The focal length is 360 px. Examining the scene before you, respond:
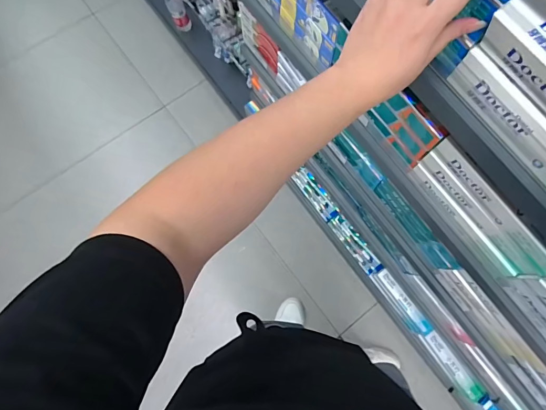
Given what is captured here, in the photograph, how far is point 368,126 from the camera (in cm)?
65.0

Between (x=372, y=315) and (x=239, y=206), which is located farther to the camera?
(x=372, y=315)

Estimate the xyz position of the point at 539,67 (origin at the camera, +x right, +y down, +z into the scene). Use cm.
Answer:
(23.4, -12.0, 29.6)

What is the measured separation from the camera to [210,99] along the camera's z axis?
4.956 ft

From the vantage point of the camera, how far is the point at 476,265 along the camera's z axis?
627 millimetres

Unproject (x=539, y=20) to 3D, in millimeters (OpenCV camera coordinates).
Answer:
(228, -157, 287)

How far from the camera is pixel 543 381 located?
2.325 feet

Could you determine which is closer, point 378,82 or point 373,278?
point 378,82

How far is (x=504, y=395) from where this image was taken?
0.934 metres

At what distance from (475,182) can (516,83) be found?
175mm

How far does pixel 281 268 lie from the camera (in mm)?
1409

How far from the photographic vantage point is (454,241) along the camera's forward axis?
64.2 centimetres

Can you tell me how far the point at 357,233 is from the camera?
1.145m

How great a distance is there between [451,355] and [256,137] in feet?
3.372

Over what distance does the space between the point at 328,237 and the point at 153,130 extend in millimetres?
857

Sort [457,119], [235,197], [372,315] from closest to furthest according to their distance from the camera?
[235,197], [457,119], [372,315]

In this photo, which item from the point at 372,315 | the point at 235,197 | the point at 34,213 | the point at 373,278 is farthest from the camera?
the point at 34,213

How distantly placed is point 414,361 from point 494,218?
3.215 ft

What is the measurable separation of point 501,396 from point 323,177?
76.2cm

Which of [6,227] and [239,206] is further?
[6,227]

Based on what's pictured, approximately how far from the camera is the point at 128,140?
1.538 m

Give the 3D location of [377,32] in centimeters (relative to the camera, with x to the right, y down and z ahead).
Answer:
(10.1, -16.5, 33.4)

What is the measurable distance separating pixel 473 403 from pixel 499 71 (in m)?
1.065
